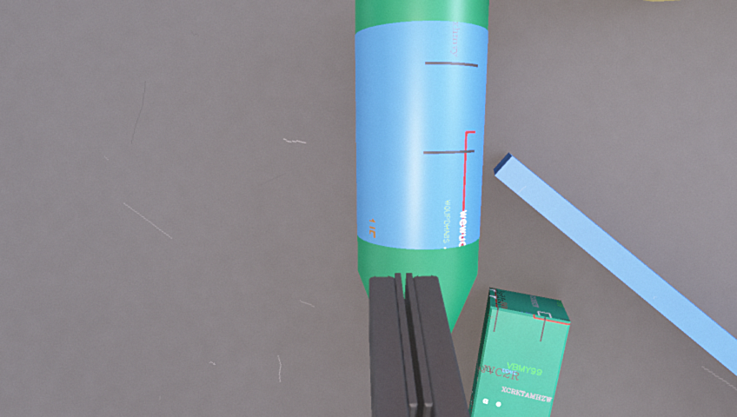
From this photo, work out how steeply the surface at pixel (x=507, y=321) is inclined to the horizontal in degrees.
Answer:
around 0°
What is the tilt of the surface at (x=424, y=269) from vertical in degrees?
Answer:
around 75°
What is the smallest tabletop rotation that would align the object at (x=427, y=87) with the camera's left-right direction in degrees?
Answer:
around 90°
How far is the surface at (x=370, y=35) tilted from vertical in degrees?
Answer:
around 54°
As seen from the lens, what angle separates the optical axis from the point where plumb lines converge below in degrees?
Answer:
around 18°
